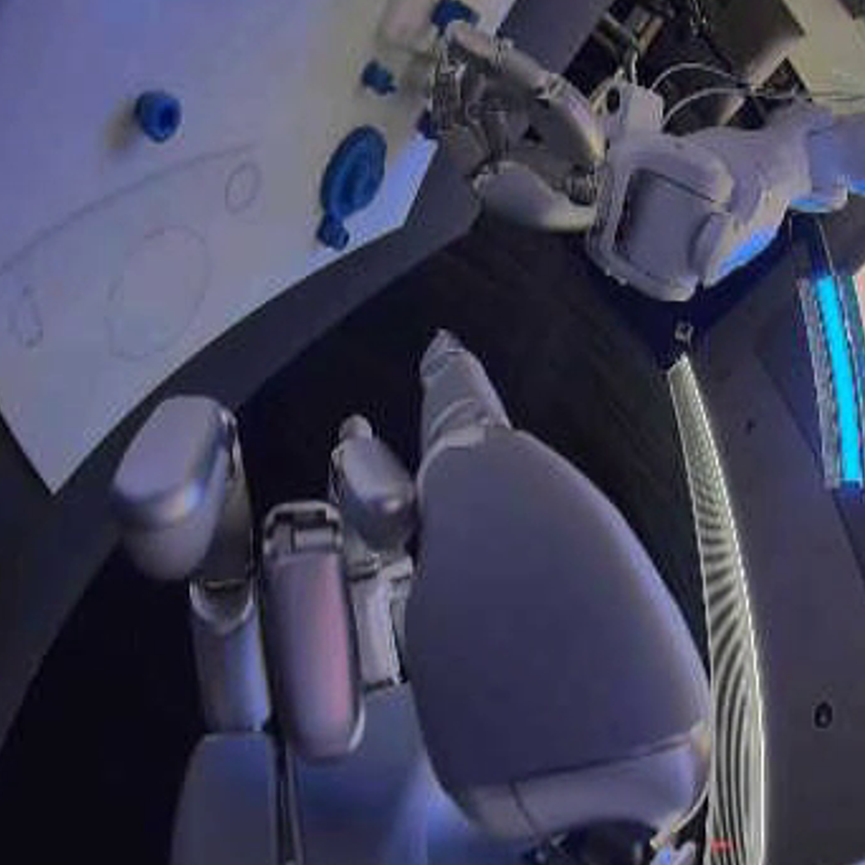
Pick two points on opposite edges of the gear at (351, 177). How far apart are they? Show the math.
Actual span ≈ 7.8 cm
Edges: (321, 239), (375, 130)
Span in pixels = √((375 − 321)² + (239 − 130)²) = 122 px
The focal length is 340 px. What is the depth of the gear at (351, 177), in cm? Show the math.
Depth = focal length × actual span ÷ span in pixels = 340 × 7.8 ÷ 122 = 21.7 cm
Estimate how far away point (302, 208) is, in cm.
19.6
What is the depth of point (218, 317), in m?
0.183
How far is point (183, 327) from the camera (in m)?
0.156
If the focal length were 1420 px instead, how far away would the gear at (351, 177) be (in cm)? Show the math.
Depth = focal length × actual span ÷ span in pixels = 1420 × 7.8 ÷ 122 = 90.8 cm
